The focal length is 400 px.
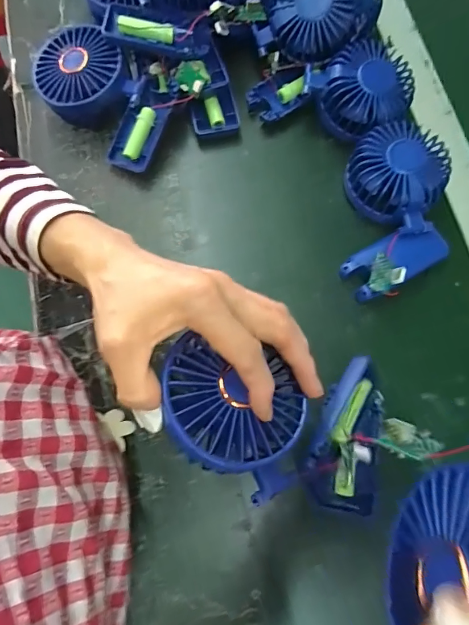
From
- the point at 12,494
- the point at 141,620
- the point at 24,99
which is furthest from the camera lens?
the point at 24,99

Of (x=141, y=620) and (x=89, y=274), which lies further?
(x=141, y=620)

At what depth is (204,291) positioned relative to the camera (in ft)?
0.69

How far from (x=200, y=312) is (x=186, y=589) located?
226mm

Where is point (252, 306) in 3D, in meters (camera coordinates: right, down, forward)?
(0.011, -0.003, 0.231)

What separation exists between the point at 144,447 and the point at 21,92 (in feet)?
1.26

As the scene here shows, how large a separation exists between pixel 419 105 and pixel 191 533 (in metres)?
0.44

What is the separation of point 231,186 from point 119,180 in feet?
0.36

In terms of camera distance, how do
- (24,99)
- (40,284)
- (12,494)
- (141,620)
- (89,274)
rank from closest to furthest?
(12,494) < (89,274) < (141,620) < (40,284) < (24,99)

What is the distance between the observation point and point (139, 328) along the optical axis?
0.694 ft

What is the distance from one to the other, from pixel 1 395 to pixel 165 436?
0.16m

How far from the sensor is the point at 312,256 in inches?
14.76

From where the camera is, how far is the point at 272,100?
0.41m

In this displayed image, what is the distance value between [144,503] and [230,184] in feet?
0.96

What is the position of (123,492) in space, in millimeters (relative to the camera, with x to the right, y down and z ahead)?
(-70, 113, 255)

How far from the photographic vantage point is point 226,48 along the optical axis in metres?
0.42

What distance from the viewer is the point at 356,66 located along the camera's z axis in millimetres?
363

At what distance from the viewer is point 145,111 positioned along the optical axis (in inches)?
15.07

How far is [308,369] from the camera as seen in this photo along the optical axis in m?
0.24

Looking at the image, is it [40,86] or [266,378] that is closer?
[266,378]

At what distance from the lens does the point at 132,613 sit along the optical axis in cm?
29.5

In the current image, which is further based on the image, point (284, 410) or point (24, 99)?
point (24, 99)

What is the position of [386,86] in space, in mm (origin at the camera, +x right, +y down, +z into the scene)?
(141, -209, 374)
